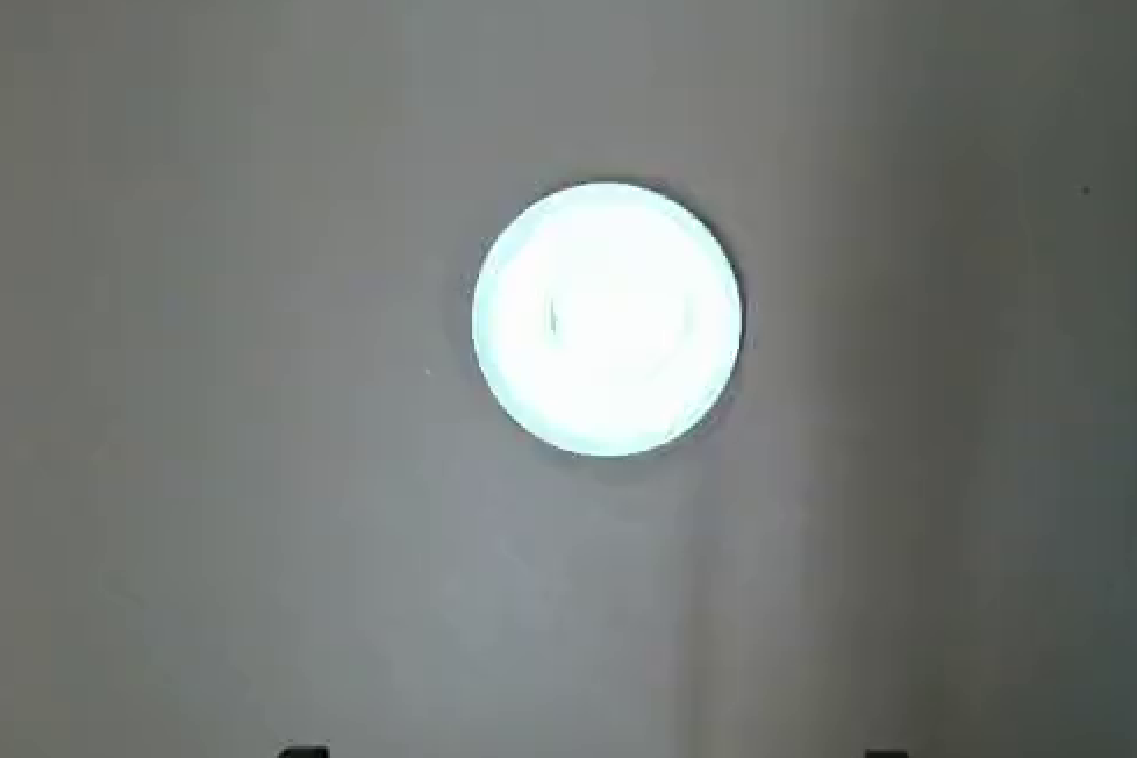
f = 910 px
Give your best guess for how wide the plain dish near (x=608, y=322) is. 18.8 cm
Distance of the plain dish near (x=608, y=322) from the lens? 63.4 cm
